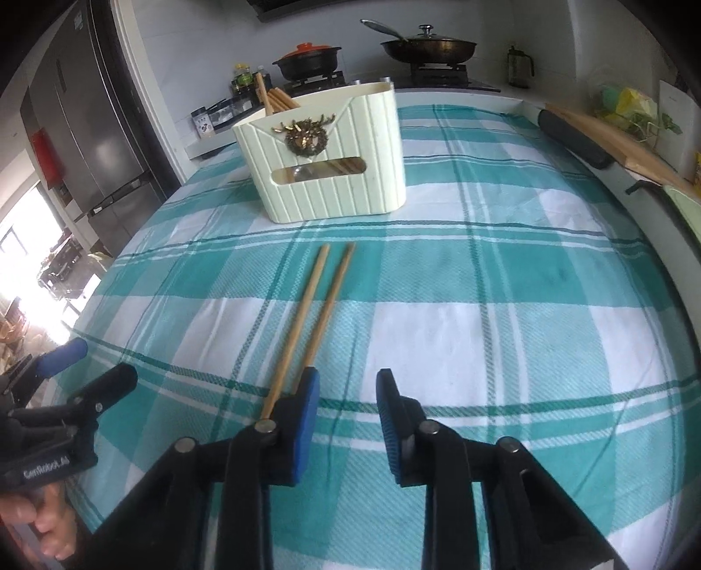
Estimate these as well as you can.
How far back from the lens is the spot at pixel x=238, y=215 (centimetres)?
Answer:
33.2 centimeters
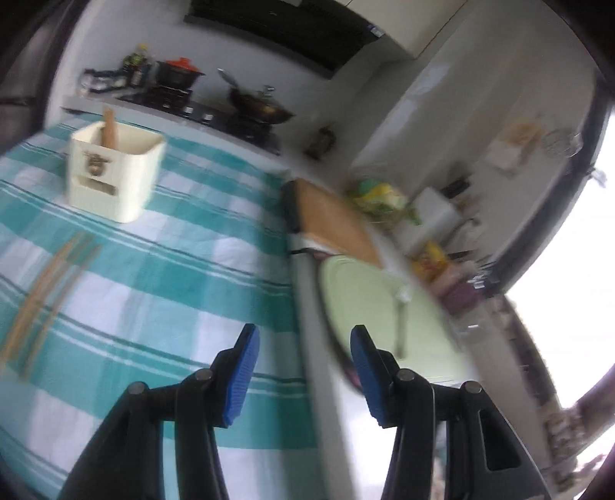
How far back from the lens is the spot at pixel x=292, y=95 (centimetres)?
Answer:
103.6 centimeters
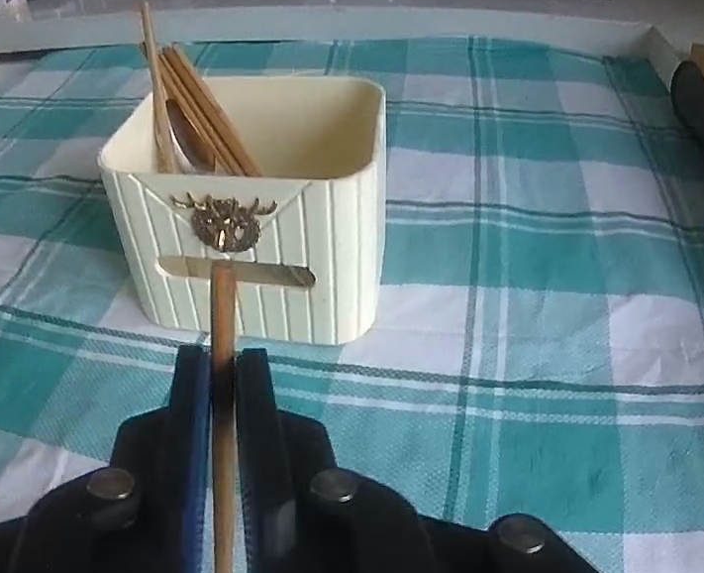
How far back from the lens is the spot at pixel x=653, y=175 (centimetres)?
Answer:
51.2 centimeters
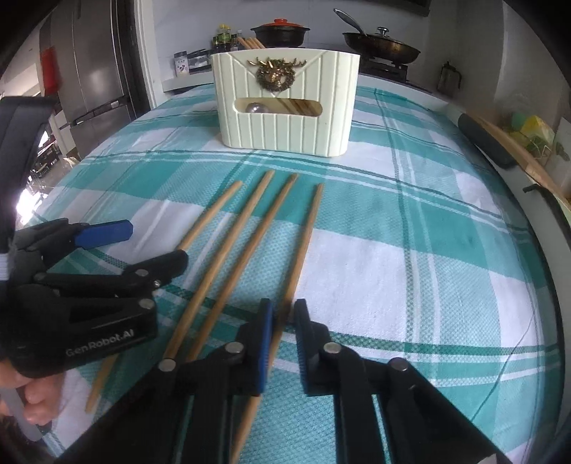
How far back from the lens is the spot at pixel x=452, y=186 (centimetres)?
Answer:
21.0 centimeters
